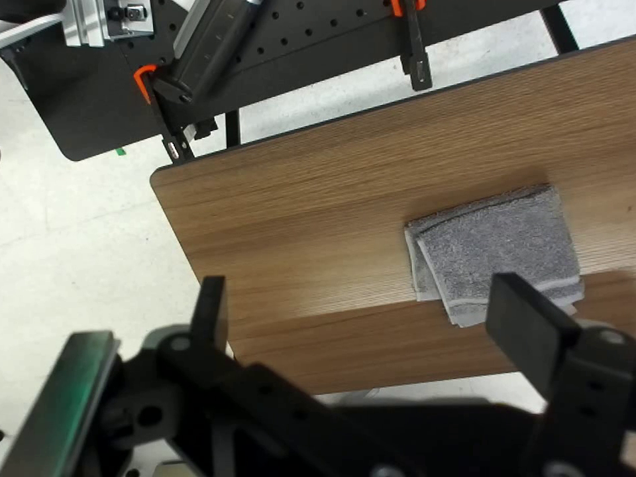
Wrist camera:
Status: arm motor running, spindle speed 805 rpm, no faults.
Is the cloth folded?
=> Yes, the cloth is folded.
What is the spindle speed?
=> The spindle speed is 805 rpm.
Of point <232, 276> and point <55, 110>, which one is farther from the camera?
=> point <232, 276>
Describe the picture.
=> A folded gray towel lies on a brown wood-grain tabletop beside a black perforated surface with orange-and-black clamps, with dark gripper parts in the foreground.
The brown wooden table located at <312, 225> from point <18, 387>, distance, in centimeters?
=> 218.9
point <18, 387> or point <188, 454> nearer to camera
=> point <188, 454>
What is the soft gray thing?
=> It is a folded towel.
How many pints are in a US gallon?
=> There are 8 pints in a US gallon.
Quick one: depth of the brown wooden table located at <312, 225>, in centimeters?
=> 66.7
